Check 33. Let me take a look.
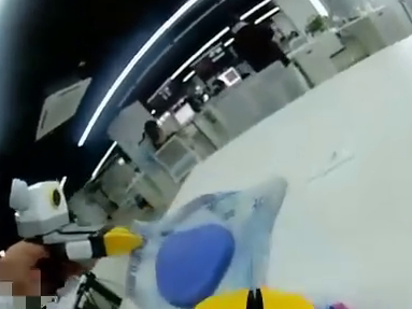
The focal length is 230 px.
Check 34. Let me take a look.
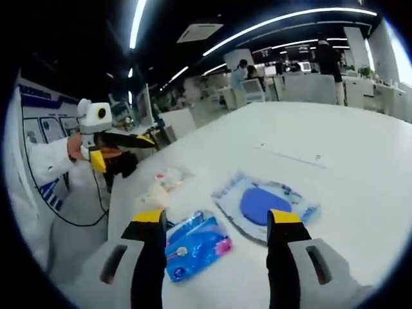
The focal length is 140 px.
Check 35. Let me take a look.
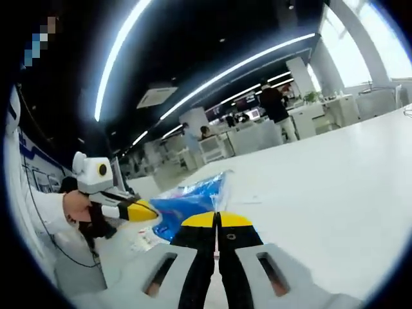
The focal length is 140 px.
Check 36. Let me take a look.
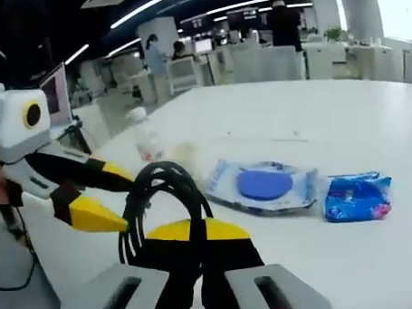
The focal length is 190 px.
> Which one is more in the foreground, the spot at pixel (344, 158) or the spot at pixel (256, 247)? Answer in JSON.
{"value": "spot at pixel (256, 247)"}
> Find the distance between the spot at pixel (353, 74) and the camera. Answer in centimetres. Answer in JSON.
{"value_cm": 312}
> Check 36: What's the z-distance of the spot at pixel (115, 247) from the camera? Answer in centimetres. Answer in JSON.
{"value_cm": 30}
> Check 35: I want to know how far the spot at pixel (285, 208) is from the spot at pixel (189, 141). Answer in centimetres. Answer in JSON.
{"value_cm": 357}
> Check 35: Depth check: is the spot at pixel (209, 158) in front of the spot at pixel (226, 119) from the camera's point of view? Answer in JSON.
{"value": true}
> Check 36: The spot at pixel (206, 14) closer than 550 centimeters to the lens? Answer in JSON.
{"value": true}
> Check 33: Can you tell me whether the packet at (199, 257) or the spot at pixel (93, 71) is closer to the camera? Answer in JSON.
{"value": "packet at (199, 257)"}
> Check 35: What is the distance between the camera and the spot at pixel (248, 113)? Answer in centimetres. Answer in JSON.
{"value_cm": 328}
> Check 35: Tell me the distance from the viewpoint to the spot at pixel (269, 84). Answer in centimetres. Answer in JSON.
{"value_cm": 245}
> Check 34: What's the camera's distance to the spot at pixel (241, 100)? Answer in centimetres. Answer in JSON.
{"value_cm": 343}
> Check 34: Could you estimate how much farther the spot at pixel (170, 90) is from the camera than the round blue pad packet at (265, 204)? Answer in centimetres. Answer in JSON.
{"value_cm": 439}
